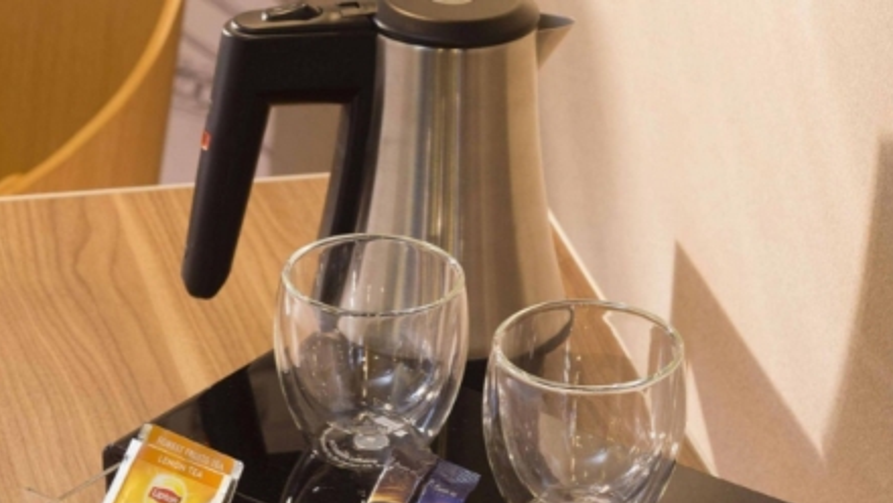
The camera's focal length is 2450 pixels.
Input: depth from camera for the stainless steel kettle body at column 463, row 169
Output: It's 1.06m away.
